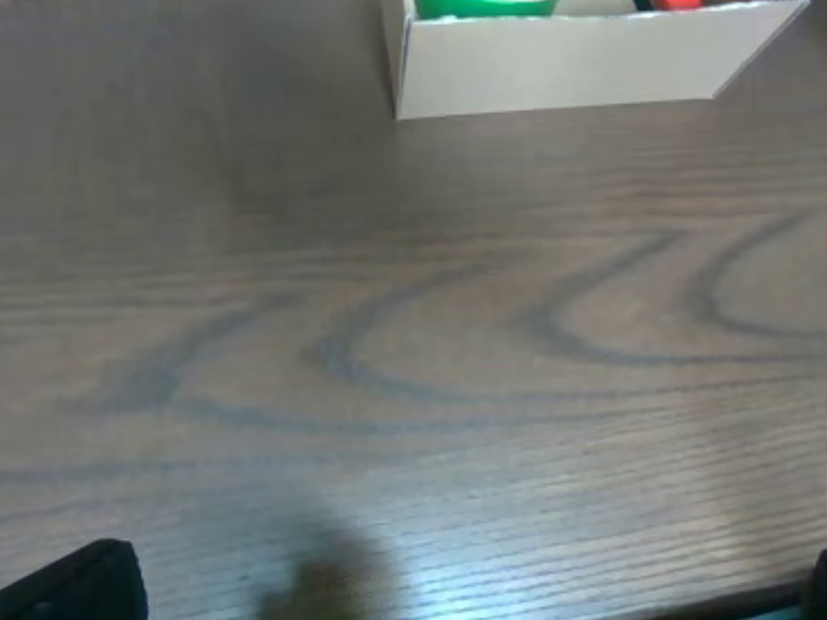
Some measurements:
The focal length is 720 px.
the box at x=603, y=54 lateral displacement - Right 6 cm
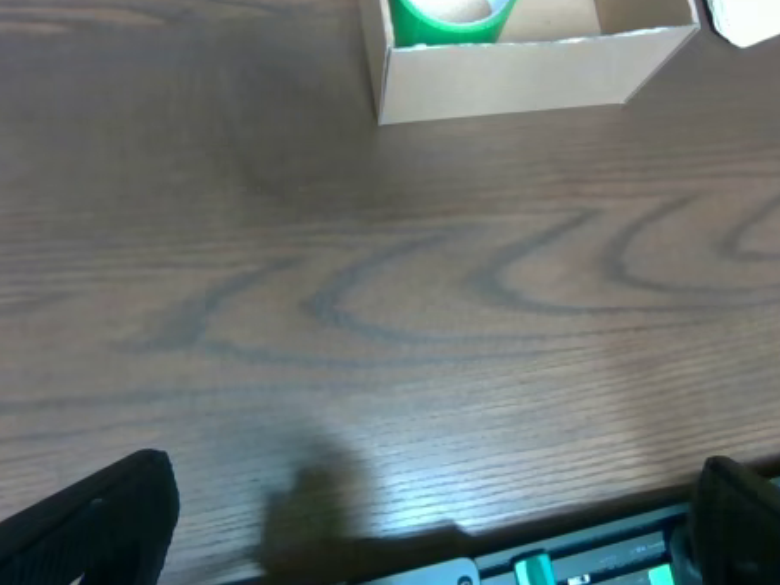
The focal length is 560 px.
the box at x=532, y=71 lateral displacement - Right 6 cm
